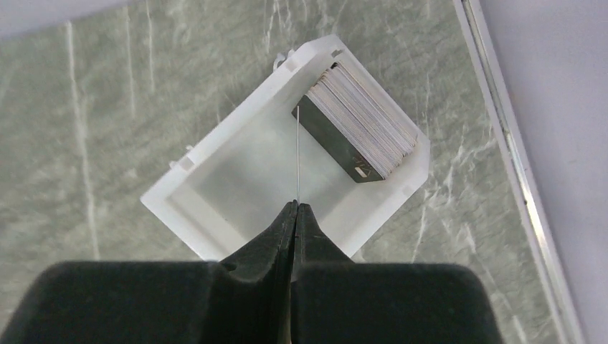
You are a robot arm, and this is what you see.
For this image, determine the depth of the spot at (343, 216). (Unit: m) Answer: It's about 0.270m away.
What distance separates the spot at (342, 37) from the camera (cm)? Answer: Maybe 27.9cm.
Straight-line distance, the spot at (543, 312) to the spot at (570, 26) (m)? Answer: Just about 0.272m.
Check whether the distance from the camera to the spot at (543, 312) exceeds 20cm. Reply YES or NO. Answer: YES
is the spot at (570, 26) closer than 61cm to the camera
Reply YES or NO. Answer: YES
